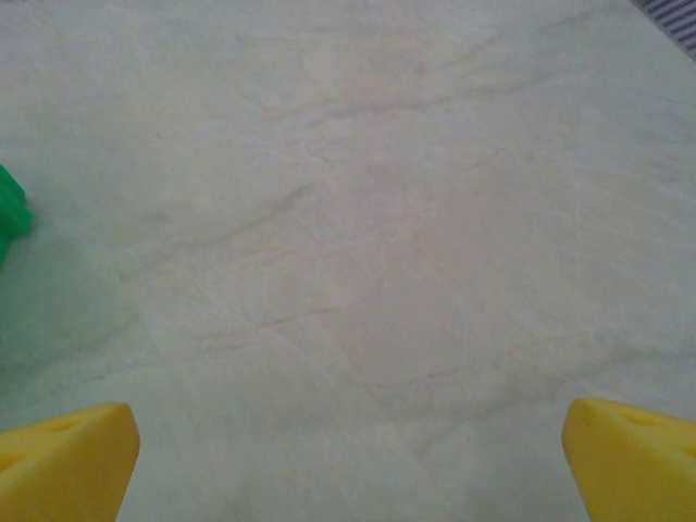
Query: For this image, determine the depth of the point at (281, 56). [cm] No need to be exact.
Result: 28cm.
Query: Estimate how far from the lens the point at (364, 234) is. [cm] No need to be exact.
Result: 19cm.
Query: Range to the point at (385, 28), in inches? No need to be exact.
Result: 12in.
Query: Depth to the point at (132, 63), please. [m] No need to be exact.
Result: 0.28m.
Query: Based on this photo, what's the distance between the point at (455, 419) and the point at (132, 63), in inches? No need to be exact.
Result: 11in.
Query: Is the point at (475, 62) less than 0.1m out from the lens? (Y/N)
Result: N.
